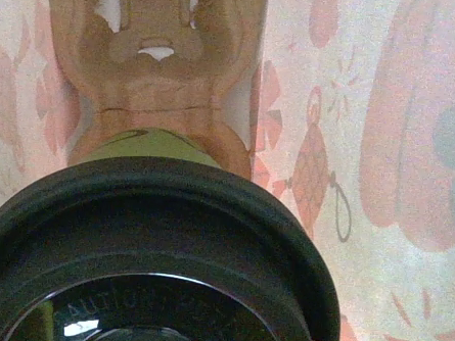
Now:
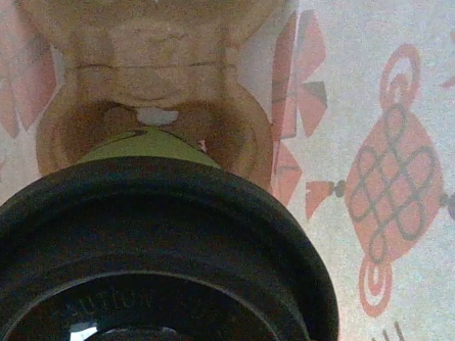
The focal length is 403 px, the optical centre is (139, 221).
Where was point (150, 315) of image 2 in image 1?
moved
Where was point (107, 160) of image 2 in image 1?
on the gripper
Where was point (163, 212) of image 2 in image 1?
moved
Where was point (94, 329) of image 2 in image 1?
moved
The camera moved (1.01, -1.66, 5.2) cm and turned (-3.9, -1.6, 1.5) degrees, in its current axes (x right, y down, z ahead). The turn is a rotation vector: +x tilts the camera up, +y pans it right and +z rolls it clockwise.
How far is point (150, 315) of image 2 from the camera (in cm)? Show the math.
Same point in image 1: it moved, so can't triangulate
Depth by eye ≈ 7.1 cm
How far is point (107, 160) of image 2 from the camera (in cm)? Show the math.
Same point in image 1: it moves with the camera, so can't triangulate
Depth by eye ≈ 7.9 cm
